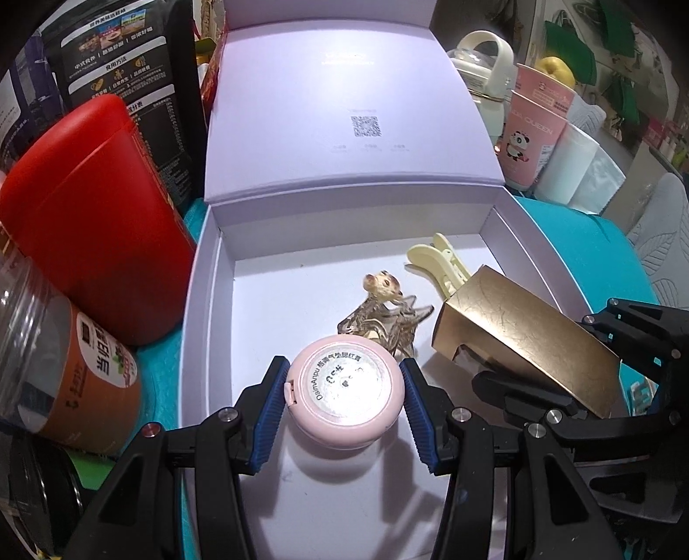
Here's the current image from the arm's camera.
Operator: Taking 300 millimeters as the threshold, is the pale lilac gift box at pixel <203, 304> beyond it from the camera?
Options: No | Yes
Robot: No
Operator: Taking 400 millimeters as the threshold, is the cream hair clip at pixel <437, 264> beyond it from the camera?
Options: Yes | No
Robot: No
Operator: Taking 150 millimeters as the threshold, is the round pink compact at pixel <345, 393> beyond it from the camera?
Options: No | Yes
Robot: No
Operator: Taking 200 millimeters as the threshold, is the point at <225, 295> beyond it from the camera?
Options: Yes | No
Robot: No
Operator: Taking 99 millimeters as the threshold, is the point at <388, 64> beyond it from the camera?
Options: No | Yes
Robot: Yes
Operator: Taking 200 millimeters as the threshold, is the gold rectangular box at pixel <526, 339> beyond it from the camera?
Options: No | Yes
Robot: No
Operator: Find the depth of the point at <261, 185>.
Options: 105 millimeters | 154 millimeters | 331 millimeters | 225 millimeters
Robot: 154 millimeters
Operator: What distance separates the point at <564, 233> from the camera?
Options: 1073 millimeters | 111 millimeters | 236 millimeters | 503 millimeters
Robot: 236 millimeters
